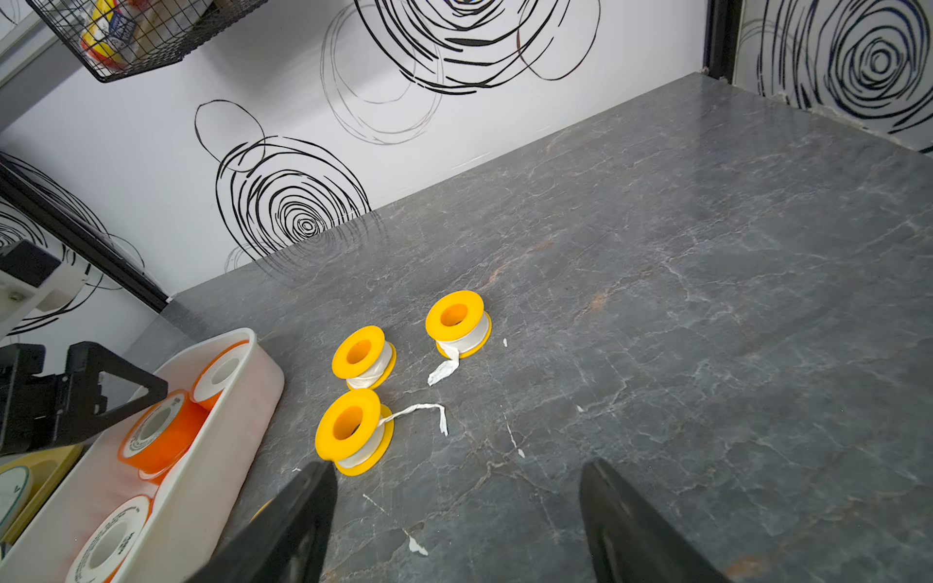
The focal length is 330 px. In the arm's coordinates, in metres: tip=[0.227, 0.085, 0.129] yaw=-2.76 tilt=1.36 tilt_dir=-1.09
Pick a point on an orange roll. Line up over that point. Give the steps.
Orange roll: at (157, 442)
Spot straight below the gripper: (559, 577)
Error right in the picture ≈ -0.331 m
Error up in the picture ≈ 0.104 m
Picture right, in the arm's axes = (cos(yaw), sin(yaw)) = (cos(-2.76), sin(-2.76)) = (-0.928, -0.372)
Picture up, in the arm's axes = (-sin(yaw), cos(yaw)) = (0.372, -0.928)
Move = error right * picture right + error up * picture up = -0.331 * (-0.928, -0.372) + 0.104 * (0.372, -0.928) = (0.346, 0.027) m
New position = tip + move = (0.227, 0.085) + (0.346, 0.027) = (0.573, 0.112) m
Length of the move = sqrt(0.346^2 + 0.027^2) = 0.347 m
Lined up before moving (within 0.02 m)? 0.347 >= 0.02, so no
